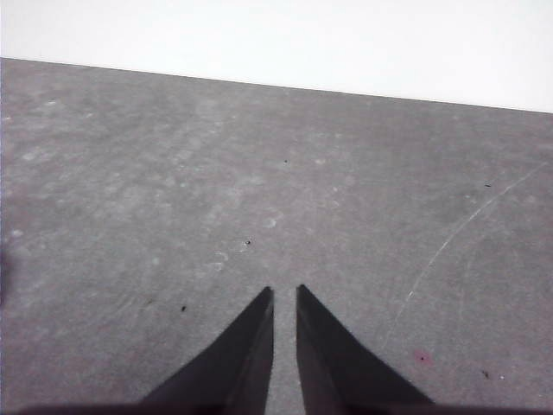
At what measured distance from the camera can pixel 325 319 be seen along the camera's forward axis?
98 mm

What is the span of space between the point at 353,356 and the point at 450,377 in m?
0.189

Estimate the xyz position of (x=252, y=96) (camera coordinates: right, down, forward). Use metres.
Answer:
(-0.051, -0.183, 0.648)

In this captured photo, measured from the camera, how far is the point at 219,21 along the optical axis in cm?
65.1

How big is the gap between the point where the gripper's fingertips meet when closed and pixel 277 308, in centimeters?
15.3

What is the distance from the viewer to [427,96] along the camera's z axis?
665 millimetres

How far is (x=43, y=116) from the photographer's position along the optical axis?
529 millimetres

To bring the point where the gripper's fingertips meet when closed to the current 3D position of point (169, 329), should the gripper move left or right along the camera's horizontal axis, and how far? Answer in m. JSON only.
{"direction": "left", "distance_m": 0.074}

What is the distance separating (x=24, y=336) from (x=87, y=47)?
0.630 m

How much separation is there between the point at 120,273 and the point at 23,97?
0.453m

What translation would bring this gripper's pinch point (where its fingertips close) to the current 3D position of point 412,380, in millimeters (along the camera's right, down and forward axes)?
(75, 73, 107)

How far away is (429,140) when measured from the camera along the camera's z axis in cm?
53.2

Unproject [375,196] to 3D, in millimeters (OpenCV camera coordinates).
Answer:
(95, -10, 401)

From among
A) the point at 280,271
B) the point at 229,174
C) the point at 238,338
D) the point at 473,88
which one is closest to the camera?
the point at 238,338

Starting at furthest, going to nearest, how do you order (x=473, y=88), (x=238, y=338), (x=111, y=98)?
(x=473, y=88) > (x=111, y=98) > (x=238, y=338)

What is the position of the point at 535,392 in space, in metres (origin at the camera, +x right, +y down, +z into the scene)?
(0.148, 0.109, 0.228)

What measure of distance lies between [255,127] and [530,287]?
37.2 cm

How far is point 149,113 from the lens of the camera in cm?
55.6

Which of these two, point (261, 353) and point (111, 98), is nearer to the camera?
point (261, 353)

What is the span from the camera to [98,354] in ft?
0.764

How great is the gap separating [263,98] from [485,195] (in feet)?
1.229

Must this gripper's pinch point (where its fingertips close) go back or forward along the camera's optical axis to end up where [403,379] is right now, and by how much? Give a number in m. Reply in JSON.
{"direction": "back", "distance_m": 0.049}

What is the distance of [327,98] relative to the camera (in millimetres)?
656

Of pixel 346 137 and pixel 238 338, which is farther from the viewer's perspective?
pixel 346 137

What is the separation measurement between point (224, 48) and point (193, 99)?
4.96 inches

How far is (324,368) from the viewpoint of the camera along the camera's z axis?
0.079m

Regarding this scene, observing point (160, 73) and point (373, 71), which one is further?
point (160, 73)
